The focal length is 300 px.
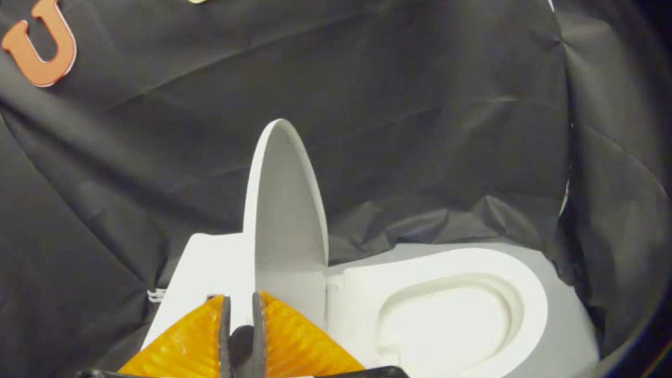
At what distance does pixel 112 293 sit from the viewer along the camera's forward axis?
0.936 metres

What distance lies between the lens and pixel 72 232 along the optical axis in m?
0.781

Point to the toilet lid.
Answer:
(284, 211)

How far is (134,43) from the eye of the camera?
57.2 cm

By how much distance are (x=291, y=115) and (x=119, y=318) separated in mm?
1198

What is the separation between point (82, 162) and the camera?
0.774 metres

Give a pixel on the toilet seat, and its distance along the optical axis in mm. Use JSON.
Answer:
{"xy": [442, 306], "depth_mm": 495}

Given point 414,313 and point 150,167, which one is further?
point 150,167

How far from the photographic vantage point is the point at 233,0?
1.845 ft

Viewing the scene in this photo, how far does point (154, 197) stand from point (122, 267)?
16.88 inches

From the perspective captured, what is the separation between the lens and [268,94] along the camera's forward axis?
30.38 inches

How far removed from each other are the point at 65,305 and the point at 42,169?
602 millimetres

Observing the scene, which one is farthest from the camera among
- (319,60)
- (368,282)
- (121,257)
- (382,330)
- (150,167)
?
(121,257)

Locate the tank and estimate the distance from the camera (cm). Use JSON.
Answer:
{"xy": [196, 268], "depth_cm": 46.6}

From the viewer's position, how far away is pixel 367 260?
1.194m

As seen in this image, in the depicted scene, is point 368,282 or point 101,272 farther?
point 101,272

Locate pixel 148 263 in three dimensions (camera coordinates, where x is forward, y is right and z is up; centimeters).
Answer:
(112.9, -81.7, -40.4)

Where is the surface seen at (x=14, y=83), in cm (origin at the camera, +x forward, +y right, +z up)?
(45.6, -94.6, 38.5)

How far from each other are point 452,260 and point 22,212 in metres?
1.223

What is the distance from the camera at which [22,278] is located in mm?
529
